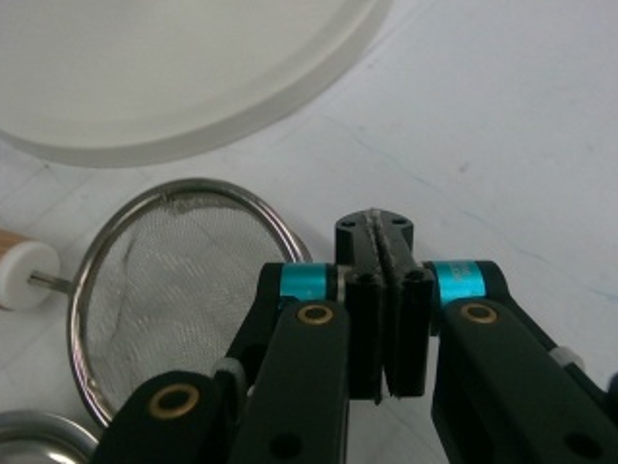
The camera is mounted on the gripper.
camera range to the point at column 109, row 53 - 0.169 metres.
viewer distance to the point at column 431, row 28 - 0.158 metres.
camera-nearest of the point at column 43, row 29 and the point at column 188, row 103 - The point at column 188, row 103.
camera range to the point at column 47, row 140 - 0.154 metres.
